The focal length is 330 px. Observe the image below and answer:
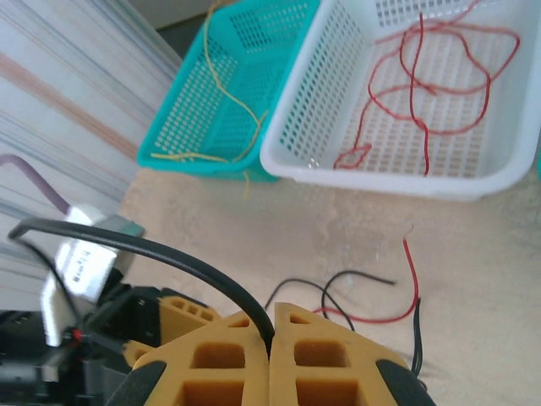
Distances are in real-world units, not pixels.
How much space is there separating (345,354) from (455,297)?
314mm

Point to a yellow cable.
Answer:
(203,157)

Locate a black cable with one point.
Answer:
[161,250]

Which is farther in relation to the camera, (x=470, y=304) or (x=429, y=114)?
(x=429, y=114)

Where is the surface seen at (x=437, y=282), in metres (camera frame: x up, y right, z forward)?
(-0.084, 0.173, 0.339)

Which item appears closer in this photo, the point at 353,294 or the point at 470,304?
the point at 470,304

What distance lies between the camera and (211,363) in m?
0.074

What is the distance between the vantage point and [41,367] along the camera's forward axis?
179 millimetres

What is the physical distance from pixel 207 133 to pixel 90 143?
282 mm

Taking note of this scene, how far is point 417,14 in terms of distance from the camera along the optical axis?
1.580ft

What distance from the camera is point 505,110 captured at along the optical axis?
347mm

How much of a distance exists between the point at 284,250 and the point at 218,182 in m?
0.197

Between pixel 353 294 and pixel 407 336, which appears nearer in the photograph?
pixel 407 336

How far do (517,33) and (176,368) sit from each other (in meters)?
0.502

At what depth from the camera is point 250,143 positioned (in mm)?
575

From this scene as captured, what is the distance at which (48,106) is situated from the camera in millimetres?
652

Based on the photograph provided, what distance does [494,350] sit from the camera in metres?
0.293

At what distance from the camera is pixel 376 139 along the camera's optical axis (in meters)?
0.445

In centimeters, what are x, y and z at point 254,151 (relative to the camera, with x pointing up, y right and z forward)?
(6.0, -1.7, 40.9)
